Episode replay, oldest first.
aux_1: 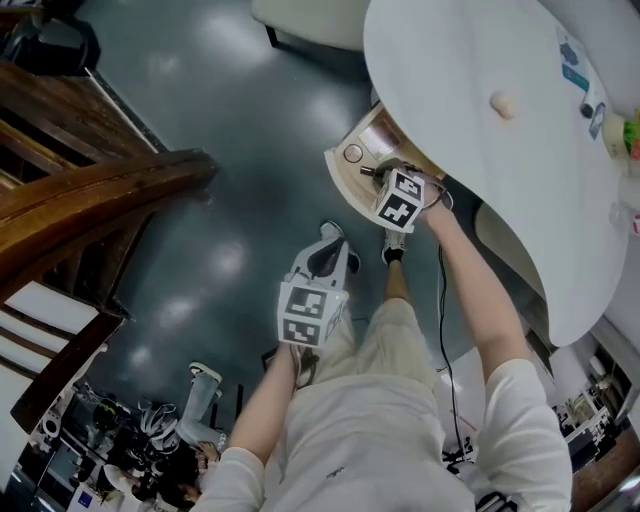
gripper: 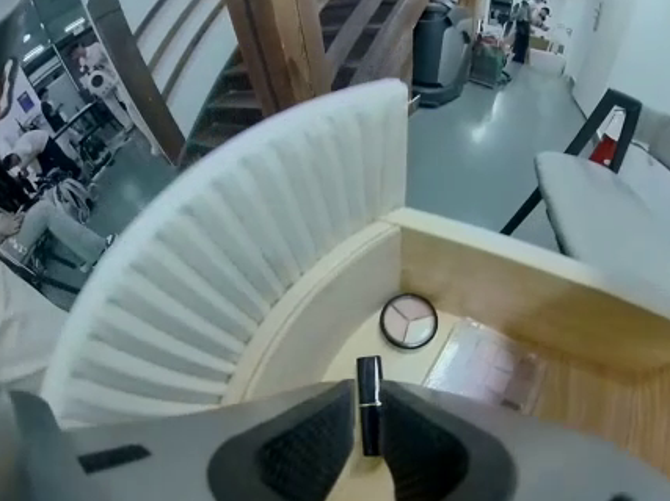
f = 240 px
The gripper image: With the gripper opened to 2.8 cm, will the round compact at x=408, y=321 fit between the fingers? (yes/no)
No.
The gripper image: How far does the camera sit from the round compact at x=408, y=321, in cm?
19.8
